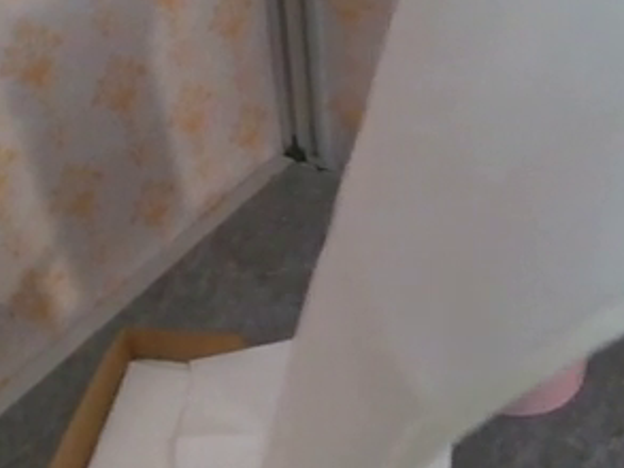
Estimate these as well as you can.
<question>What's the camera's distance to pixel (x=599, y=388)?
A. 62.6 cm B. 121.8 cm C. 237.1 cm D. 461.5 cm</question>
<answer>A</answer>
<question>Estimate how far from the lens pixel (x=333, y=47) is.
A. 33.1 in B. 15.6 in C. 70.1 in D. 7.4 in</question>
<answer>A</answer>
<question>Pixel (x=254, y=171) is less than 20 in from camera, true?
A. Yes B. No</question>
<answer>B</answer>
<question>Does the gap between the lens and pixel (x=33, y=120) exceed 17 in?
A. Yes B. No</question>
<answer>A</answer>
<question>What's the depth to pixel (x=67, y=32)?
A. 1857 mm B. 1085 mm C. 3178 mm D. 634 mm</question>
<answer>D</answer>
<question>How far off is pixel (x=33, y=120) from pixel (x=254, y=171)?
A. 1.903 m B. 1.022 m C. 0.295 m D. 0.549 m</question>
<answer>C</answer>
